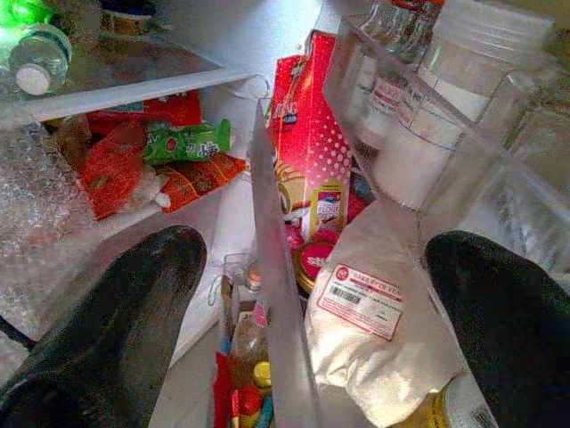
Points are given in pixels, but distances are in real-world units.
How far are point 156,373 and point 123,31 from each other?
702mm

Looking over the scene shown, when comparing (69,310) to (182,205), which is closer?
(69,310)

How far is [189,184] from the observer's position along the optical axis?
637mm

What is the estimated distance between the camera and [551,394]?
6.0 centimetres

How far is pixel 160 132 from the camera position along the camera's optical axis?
1.922 ft

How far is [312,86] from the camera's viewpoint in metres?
0.38

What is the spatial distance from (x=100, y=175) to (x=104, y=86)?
0.422 ft

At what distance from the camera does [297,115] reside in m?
0.40

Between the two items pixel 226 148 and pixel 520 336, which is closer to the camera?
pixel 520 336

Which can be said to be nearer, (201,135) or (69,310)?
(69,310)

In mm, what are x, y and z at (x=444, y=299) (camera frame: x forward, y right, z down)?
(96, 43, 25)

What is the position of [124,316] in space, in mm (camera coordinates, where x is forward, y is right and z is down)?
(62, -28, 19)

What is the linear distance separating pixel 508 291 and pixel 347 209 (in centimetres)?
32.7

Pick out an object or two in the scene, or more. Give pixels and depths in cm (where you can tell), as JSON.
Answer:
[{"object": "clear divider", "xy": [275, 295]}, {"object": "white labelled bag", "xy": [375, 329], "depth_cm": 27.5}, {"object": "red carton", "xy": [308, 135], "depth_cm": 39.2}]

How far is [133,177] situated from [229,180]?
209mm

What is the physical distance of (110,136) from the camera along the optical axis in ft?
1.74

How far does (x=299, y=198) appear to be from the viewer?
1.334 ft

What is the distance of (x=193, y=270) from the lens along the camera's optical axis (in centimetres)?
9.6
